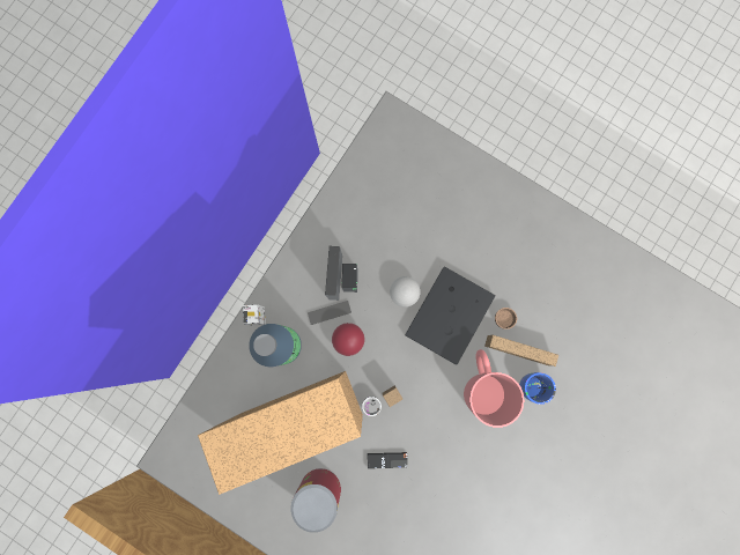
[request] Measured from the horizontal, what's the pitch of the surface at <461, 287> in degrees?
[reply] 0°
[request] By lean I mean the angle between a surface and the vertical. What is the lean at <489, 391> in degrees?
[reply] 90°
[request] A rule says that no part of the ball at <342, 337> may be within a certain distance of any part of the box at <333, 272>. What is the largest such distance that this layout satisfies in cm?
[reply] 4 cm
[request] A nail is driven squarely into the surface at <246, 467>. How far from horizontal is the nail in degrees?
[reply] 90°
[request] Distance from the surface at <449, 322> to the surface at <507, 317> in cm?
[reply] 10 cm
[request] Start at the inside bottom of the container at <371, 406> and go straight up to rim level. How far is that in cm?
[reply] 3 cm
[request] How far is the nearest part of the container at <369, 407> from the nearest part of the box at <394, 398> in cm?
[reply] 1 cm
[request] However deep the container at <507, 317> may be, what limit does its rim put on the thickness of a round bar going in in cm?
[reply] 3 cm
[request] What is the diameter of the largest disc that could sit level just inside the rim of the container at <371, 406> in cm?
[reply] 3 cm
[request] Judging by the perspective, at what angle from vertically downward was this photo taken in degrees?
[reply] 7°
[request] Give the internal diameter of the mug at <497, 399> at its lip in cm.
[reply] 7 cm
